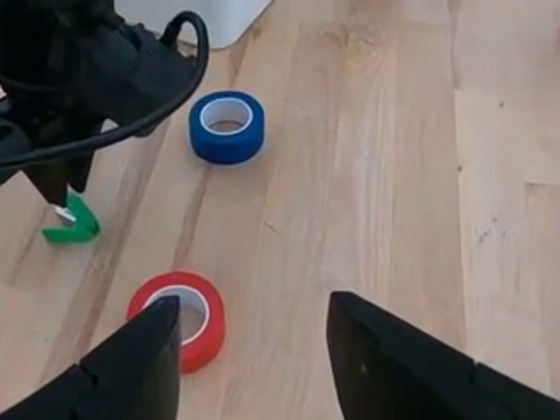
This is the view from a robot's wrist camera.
1. How far forward must the end effector still travel before its fingertips draw even with the blue tape roll?
(A) 12.9 inches
(B) 6.5 inches
(A) 12.9 inches
